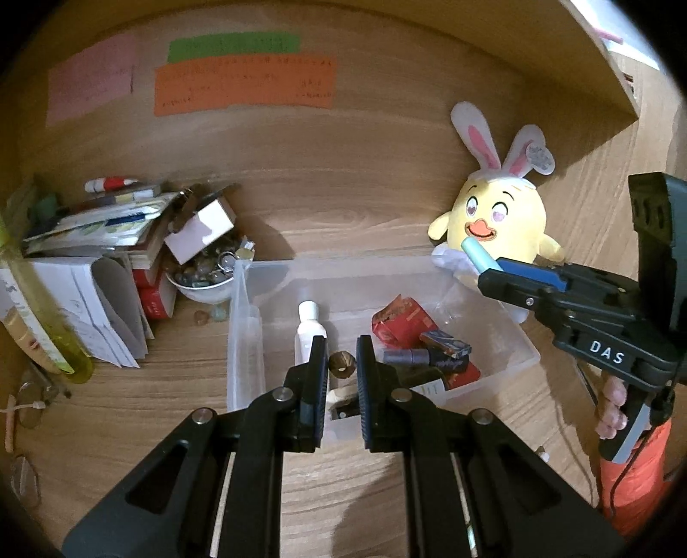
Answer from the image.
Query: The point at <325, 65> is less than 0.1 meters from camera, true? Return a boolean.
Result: False
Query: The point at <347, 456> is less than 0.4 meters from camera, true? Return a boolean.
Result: True
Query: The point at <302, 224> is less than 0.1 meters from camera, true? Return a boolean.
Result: False
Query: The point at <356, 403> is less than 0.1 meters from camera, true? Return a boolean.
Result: False
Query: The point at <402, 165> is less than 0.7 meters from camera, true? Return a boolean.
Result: True
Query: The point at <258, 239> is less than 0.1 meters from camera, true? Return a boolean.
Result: False
